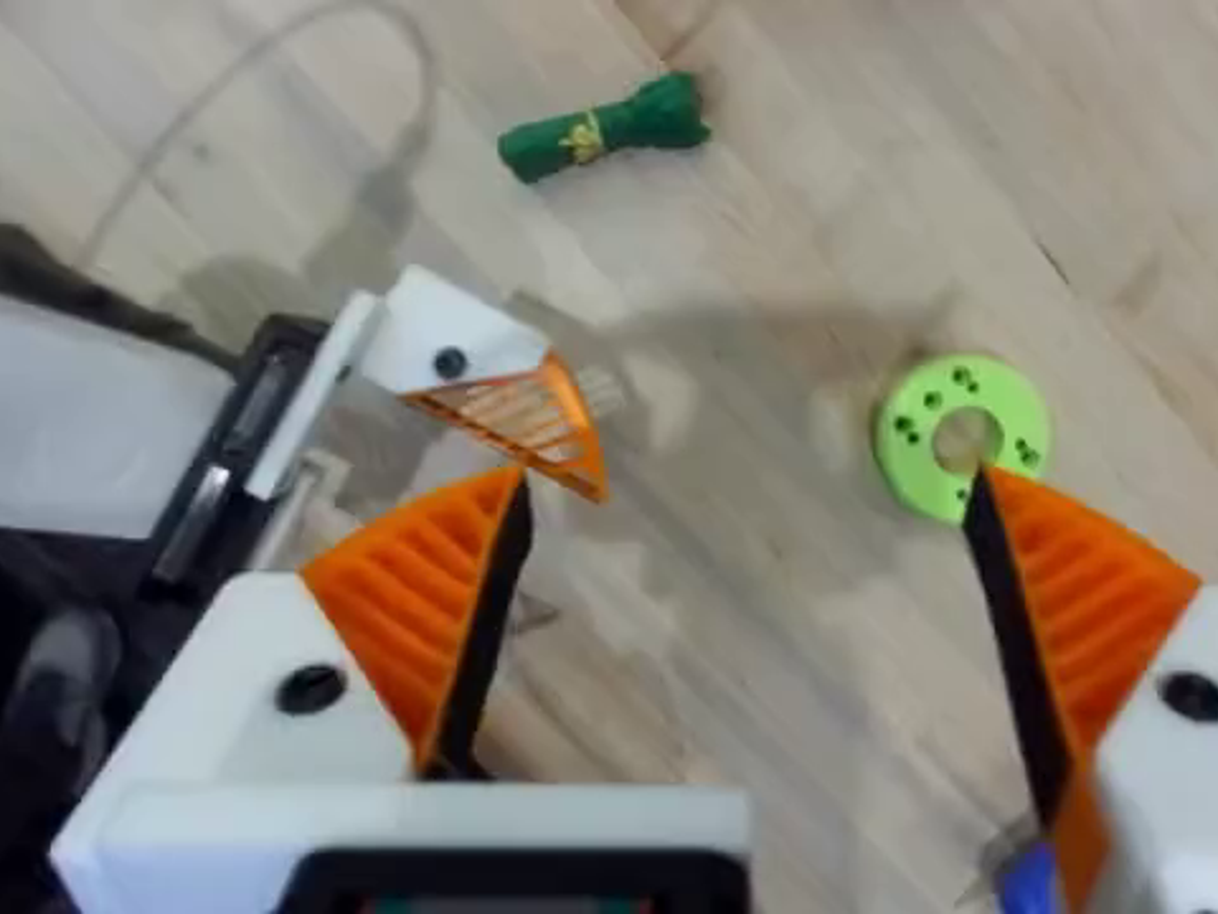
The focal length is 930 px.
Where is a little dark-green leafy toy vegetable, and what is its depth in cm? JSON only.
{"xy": [605, 128], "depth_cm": 44.3}
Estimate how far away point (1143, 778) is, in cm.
10.8
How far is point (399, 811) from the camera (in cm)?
12.4
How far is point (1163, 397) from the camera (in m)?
0.502
